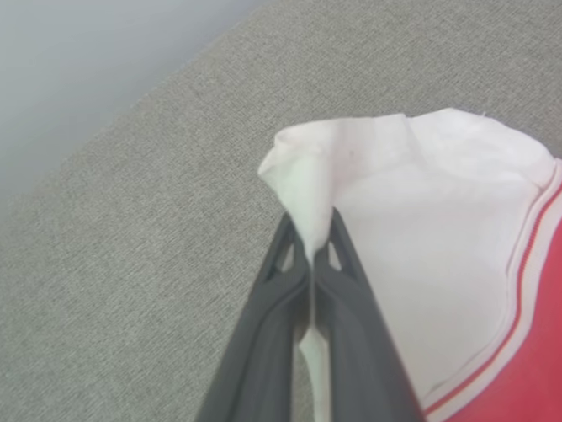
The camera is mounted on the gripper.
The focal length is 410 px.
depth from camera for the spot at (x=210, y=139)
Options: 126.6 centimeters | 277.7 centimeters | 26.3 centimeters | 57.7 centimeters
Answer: 26.3 centimeters
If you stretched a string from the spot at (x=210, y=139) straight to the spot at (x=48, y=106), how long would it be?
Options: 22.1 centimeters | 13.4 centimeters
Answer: 22.1 centimeters
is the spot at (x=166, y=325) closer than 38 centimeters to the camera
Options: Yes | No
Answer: Yes
